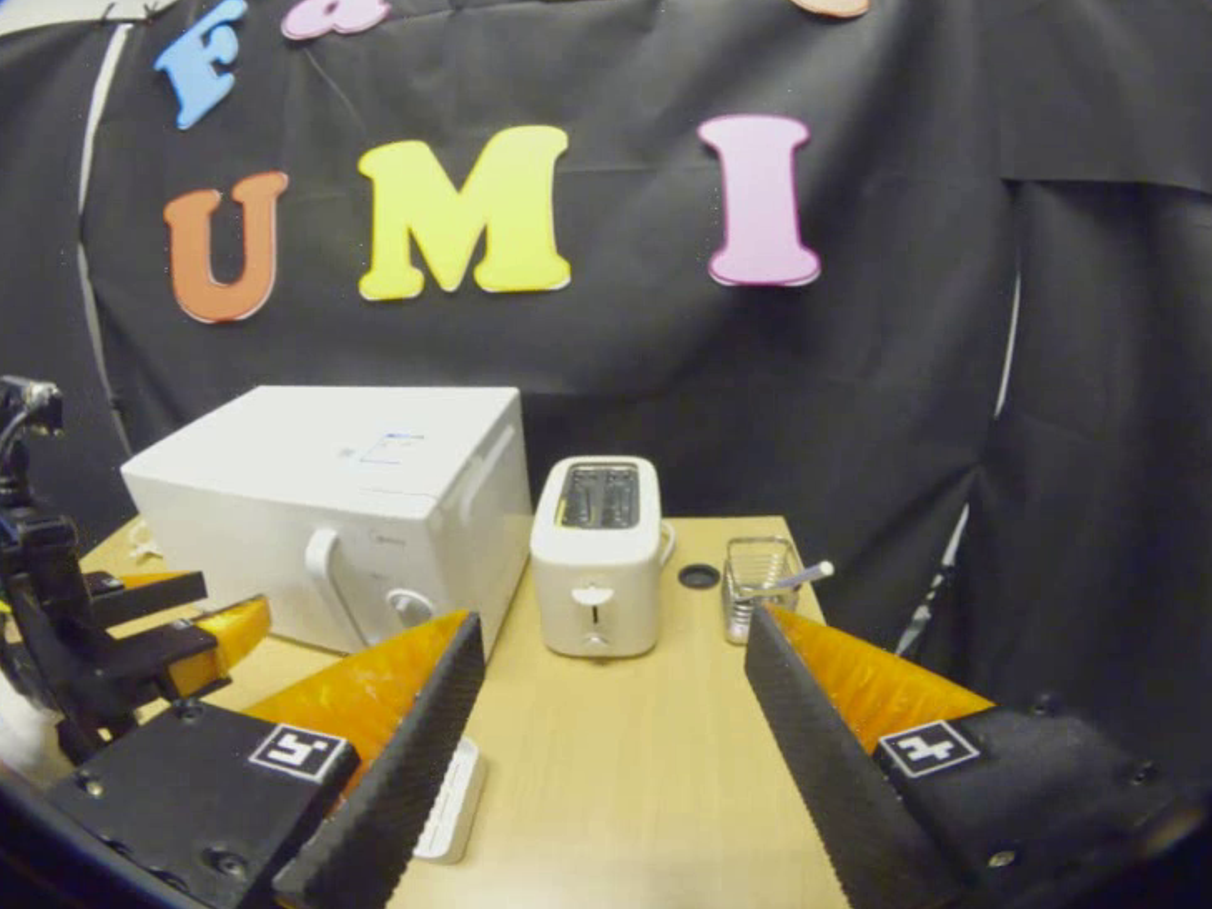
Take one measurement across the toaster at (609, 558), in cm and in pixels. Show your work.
Physical span ~ 13.1 cm
Edge pixels: (531, 558), (667, 558)
Span in the image = 667 - 531 = 136 px
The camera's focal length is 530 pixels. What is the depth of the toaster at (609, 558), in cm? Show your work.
Depth = focal length * physical span / span in the image = 530 * 13.1 / 136 = 51.1 cm
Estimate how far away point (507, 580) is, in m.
0.600
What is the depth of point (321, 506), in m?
0.402
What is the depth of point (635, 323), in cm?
80.3
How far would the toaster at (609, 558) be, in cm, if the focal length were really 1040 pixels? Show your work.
Depth = focal length * physical span / span in the image = 1040 * 13.1 / 136 = 100.2 cm
